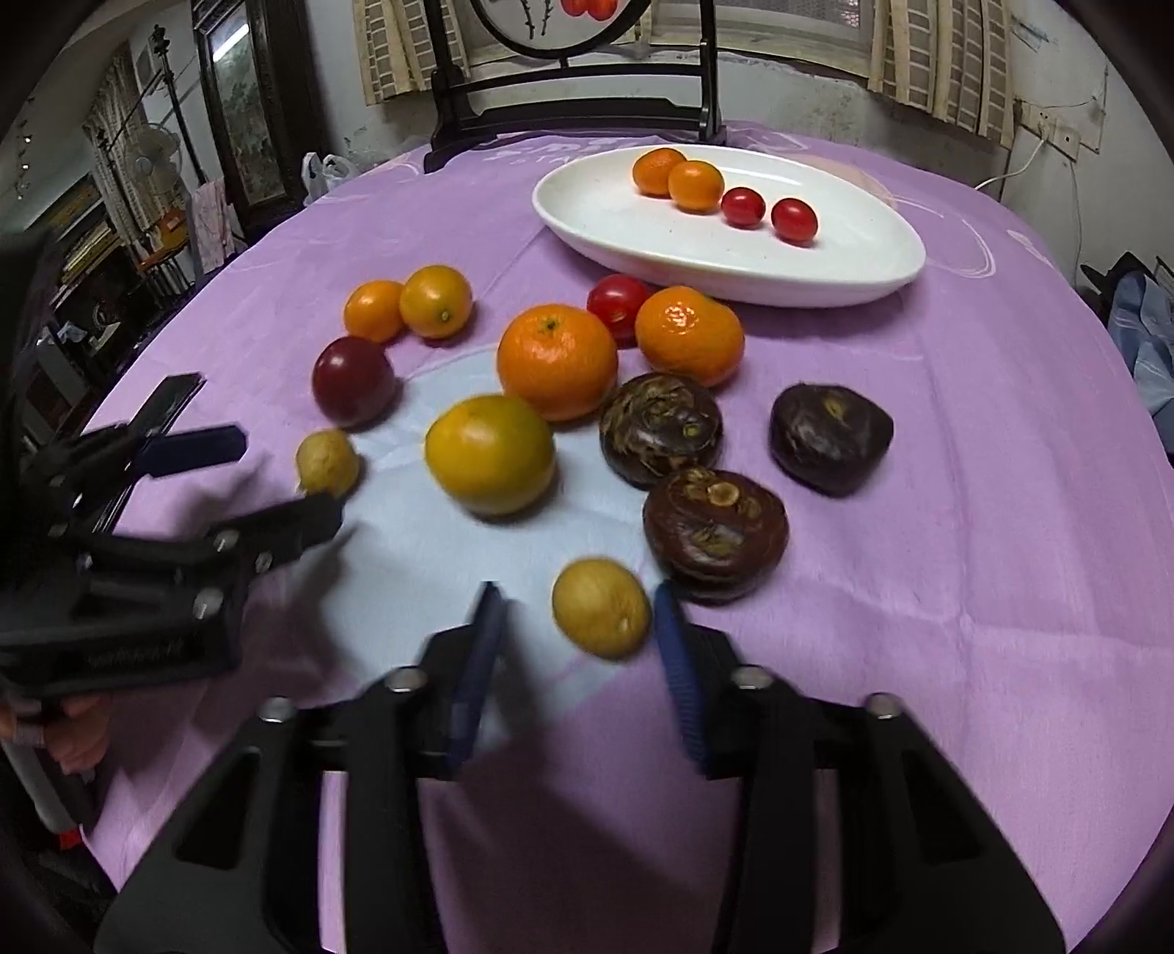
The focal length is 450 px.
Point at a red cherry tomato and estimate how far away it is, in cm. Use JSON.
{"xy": [797, 223], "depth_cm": 22.1}
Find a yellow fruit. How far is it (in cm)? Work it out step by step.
Location: (491, 448)
Opposite edges: (449, 410), (537, 498)
Size in the image = sqrt((537 - 449)**2 + (498 - 410)**2) = 124 px
Physical size ~ 3.8 cm
Depth = focal length * physical size / size in the image = 450 * 3.8 / 124 = 13.8 cm
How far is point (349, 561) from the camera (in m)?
0.142
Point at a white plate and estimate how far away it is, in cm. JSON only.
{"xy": [866, 253], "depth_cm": 22.2}
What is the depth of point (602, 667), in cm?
11.6
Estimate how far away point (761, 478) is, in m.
0.144
